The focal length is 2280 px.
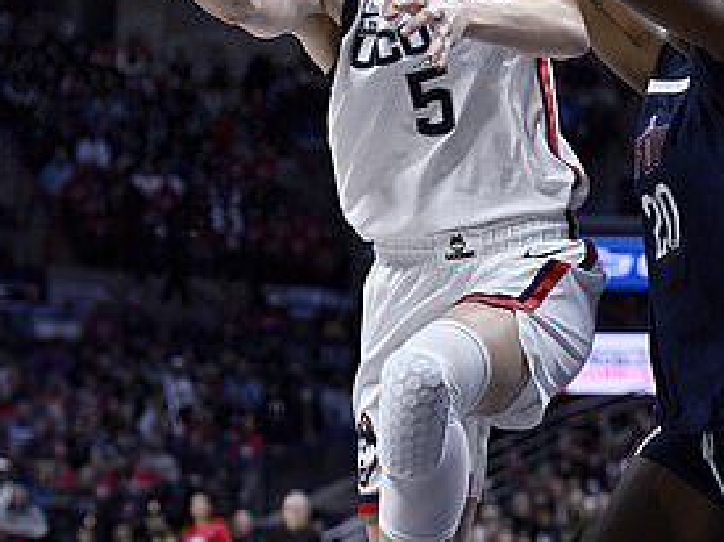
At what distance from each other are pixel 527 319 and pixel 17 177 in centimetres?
2138

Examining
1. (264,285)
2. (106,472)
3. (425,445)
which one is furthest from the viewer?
(264,285)

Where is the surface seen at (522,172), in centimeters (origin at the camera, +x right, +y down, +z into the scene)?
(39, -24, 553)

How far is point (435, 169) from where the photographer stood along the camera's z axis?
5465 mm

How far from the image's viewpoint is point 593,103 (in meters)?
27.5

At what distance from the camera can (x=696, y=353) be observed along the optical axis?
4394mm

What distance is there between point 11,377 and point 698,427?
19541 millimetres

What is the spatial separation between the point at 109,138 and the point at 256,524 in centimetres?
801

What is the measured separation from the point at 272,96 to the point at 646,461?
23.4 meters

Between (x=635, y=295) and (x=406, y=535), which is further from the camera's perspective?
(x=635, y=295)

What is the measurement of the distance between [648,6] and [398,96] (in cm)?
155

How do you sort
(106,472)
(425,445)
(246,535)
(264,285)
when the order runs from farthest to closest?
(264,285) > (106,472) > (246,535) > (425,445)

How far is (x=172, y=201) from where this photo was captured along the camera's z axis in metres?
26.3

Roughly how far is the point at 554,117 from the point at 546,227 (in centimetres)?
38

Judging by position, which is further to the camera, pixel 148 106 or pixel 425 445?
pixel 148 106

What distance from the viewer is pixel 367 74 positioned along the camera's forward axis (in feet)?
17.9

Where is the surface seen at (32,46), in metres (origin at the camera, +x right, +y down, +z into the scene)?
(-3.93, -2.69, 27.40)

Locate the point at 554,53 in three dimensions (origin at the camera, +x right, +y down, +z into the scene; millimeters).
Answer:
(437, -494, 5161)

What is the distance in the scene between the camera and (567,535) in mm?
19134

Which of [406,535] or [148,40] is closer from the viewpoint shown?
[406,535]

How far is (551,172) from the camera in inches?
220

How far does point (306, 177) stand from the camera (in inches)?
1072

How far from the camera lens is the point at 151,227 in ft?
84.9
